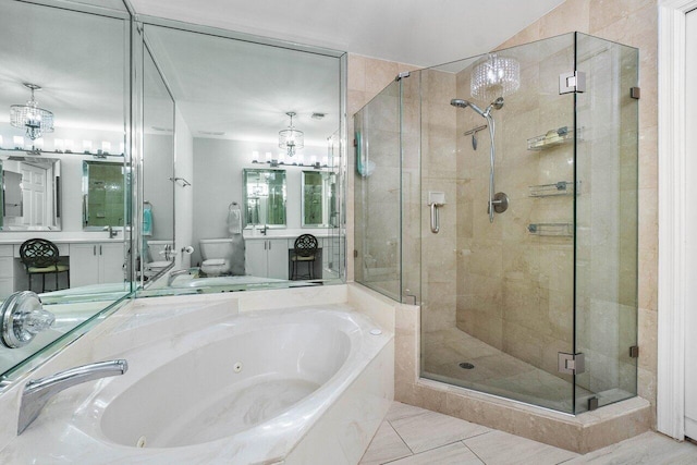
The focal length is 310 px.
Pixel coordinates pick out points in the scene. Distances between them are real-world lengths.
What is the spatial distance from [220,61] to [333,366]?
86.4 inches

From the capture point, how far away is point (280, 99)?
236cm

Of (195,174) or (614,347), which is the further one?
(195,174)

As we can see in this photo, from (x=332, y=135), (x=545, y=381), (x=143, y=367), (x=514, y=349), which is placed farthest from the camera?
(x=332, y=135)

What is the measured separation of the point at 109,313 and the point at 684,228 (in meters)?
2.85

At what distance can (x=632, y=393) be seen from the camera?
166 cm

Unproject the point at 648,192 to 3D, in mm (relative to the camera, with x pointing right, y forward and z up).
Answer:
(1557, 1631, 209)

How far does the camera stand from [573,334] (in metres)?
1.69

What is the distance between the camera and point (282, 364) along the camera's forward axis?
2023 millimetres

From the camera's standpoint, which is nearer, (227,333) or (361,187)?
(227,333)

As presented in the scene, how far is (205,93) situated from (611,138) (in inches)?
99.5

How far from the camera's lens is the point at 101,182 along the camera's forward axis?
1570 millimetres

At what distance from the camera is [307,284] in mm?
2457

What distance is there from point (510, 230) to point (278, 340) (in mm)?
1781

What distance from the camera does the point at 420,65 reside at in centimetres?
278

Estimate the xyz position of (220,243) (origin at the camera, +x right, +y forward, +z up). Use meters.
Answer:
(-0.92, 2.25, -0.08)

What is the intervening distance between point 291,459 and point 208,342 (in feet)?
3.41

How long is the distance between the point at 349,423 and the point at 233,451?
1.94 feet

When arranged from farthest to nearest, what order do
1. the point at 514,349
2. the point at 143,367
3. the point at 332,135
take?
the point at 332,135 > the point at 514,349 > the point at 143,367

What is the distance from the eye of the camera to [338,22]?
7.11 ft

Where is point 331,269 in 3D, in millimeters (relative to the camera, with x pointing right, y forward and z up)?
(-136, 2533, -298)

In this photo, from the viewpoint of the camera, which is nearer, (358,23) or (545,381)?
(545,381)

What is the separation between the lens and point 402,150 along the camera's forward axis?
2.27m
